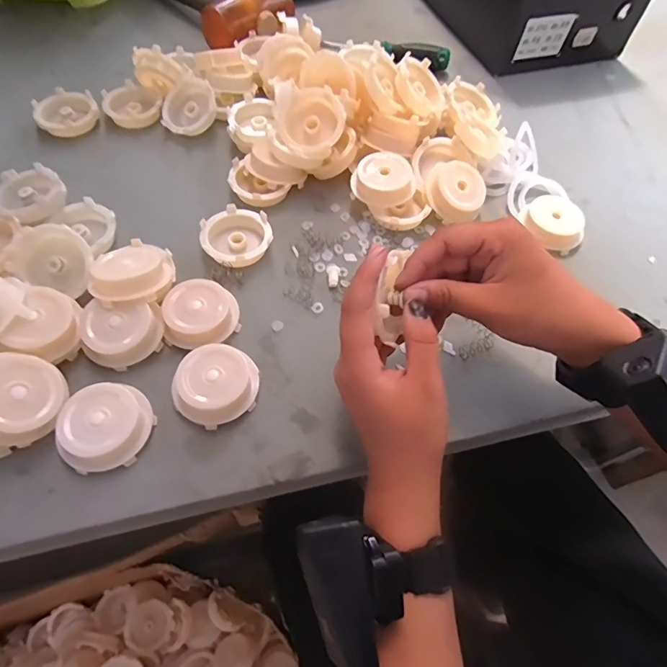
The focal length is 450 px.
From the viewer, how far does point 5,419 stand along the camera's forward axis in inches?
10.41

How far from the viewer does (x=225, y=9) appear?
486 millimetres

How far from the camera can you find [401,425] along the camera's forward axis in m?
0.248

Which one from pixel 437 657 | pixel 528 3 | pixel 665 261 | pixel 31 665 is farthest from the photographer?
pixel 31 665

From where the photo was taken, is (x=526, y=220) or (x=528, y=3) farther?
(x=528, y=3)

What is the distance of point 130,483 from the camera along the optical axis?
0.934 ft

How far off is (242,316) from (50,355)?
0.132 metres

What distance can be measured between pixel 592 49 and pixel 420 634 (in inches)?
26.58

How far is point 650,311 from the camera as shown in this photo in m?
0.380

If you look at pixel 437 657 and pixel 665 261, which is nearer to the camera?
pixel 437 657

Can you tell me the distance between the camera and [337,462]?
0.299 metres

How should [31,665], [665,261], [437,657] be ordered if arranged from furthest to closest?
[31,665] > [665,261] > [437,657]

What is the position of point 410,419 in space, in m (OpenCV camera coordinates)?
(0.043, 0.047, 0.247)

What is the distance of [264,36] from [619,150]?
41.4cm

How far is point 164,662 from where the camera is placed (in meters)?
0.596

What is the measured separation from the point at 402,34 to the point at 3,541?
0.673 metres

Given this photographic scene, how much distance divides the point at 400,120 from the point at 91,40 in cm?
40.1

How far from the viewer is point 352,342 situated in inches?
9.84

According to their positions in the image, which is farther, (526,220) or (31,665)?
(31,665)

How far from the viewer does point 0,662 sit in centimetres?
60.5

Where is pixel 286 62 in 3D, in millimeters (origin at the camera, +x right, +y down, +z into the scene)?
(-47, -269, 446)

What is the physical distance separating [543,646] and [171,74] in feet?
2.007

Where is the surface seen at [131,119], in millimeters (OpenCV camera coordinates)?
(-205, -217, 456)
